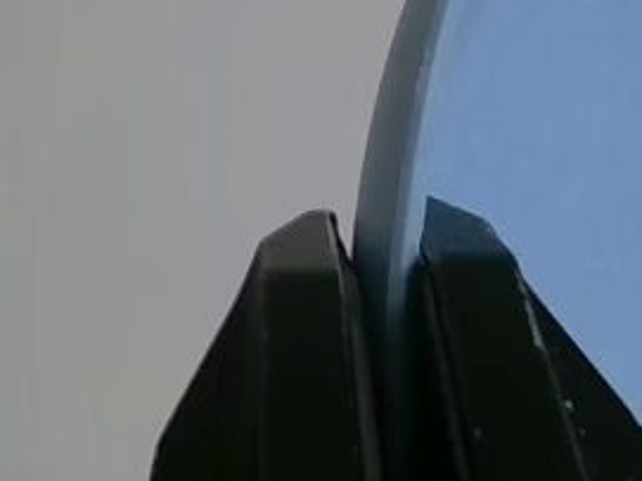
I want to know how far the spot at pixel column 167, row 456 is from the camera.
6.6 cm
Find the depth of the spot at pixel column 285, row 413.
6.7 cm
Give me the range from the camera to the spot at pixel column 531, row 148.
13.0 cm
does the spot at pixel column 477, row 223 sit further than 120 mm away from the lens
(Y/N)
N
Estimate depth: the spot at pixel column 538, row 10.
12.9 cm
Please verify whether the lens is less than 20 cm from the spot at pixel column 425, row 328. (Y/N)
Y
